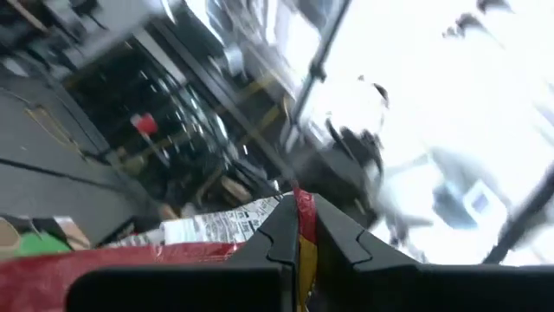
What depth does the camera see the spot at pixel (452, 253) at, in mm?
Approximately 2976 mm.
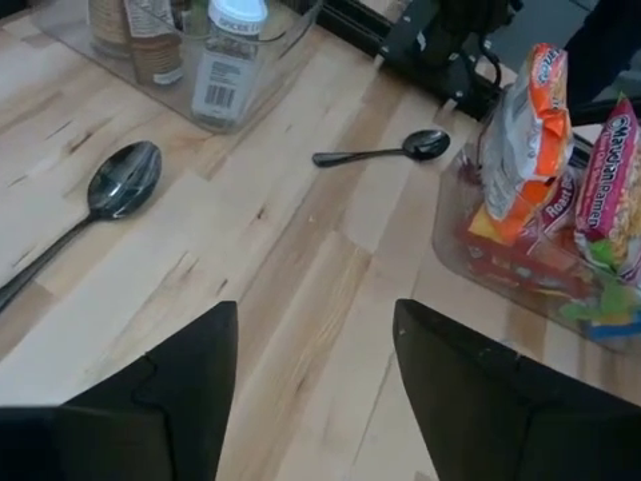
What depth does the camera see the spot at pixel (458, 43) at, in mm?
Approximately 540 mm.
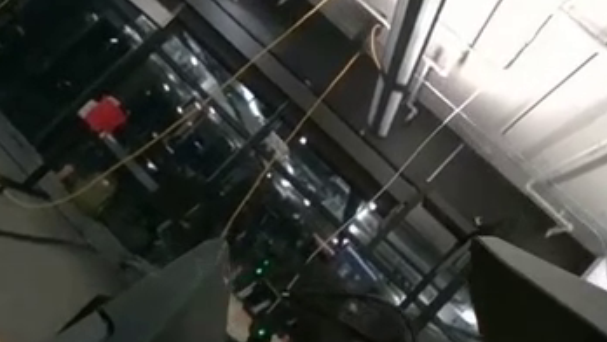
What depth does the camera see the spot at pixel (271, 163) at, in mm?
Approximately 4836 mm.
